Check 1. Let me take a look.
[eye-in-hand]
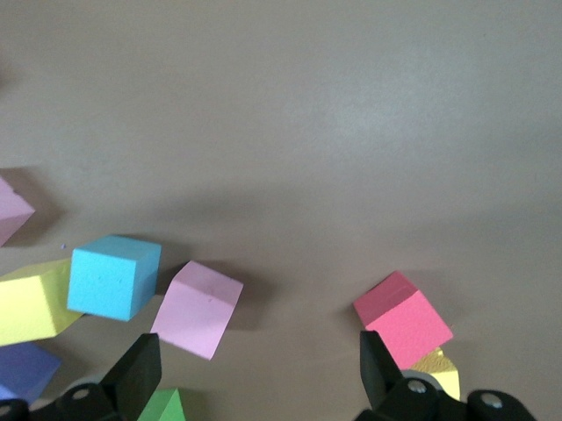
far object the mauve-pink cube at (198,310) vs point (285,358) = Point (285,358).
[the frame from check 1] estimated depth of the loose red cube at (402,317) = 31 centimeters.
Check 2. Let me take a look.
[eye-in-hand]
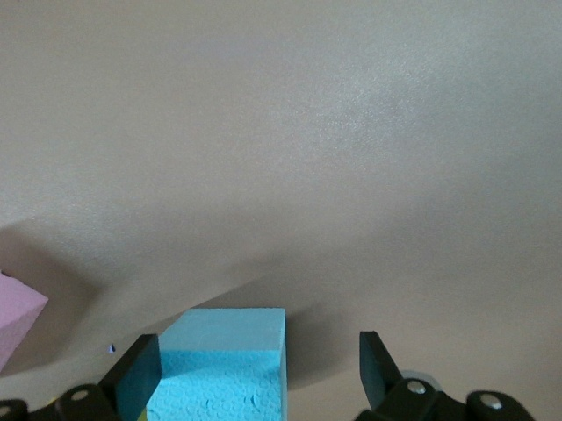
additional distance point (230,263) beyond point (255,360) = 5 centimeters.
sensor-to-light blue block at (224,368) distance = 15 centimeters.
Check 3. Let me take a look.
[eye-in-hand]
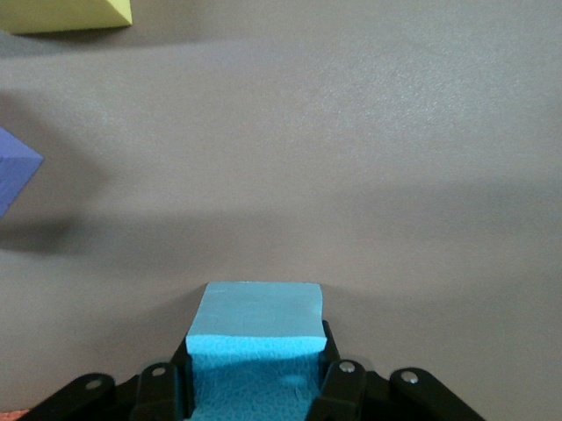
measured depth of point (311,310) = 15 centimeters.
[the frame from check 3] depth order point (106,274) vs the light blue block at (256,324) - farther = Point (106,274).
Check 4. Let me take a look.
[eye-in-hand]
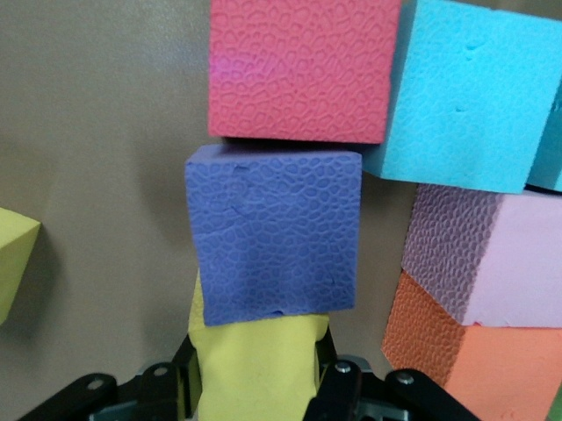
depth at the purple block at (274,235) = 11 centimeters.
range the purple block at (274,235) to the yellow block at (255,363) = 6 centimeters.
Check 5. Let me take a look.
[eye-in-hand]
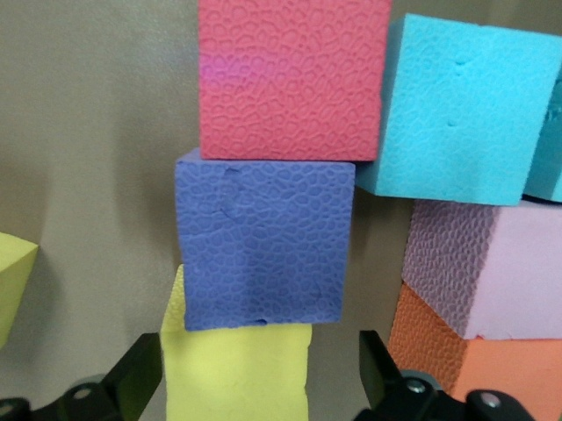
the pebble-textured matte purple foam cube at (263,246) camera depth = 11 centimeters.
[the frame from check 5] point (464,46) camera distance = 11 centimeters.
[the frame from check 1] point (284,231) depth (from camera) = 36 centimeters.
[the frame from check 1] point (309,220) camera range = 36 centimeters.
